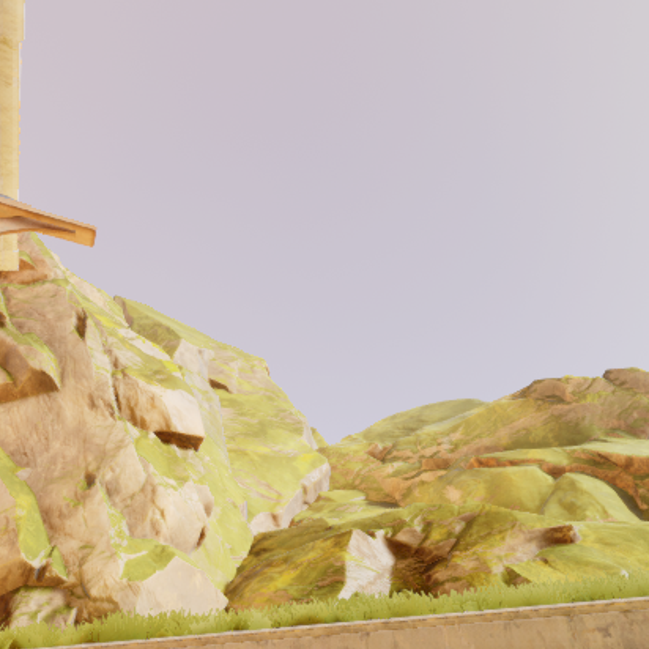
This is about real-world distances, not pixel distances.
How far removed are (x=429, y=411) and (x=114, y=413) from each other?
16.3 meters

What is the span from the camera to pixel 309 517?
44.5ft

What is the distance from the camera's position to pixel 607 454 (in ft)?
39.2

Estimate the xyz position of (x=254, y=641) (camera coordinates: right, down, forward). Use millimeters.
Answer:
(-684, 3109, 4549)

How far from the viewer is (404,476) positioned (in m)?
15.5

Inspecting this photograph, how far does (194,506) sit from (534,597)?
6.65 metres

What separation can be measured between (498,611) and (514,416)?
13.3m

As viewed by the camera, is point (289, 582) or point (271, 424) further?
point (271, 424)

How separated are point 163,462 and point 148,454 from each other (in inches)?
12.7

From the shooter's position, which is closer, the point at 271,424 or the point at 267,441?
the point at 267,441

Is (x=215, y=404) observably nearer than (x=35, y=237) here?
No

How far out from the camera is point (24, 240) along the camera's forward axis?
45.4ft

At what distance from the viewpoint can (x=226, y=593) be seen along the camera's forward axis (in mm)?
9032

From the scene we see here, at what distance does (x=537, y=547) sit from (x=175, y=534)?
6421 millimetres

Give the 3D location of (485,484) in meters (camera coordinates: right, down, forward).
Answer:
(4.21, 4.20, 12.47)

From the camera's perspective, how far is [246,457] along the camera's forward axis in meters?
14.7

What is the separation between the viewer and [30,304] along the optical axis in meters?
12.0

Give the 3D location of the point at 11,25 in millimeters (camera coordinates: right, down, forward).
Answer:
(-4504, -4211, 8198)

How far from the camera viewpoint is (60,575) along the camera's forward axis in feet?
24.9

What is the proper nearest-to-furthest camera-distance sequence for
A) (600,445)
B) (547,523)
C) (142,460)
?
(547,523), (142,460), (600,445)

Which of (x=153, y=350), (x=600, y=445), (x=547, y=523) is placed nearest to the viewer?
(x=547, y=523)

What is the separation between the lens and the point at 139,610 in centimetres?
732

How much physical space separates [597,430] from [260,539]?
422 inches
